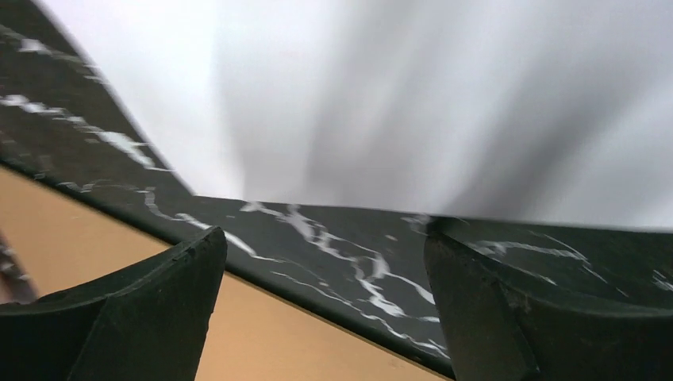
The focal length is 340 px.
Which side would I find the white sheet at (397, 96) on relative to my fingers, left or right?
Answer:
right
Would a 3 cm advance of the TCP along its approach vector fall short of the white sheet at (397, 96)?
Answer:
no
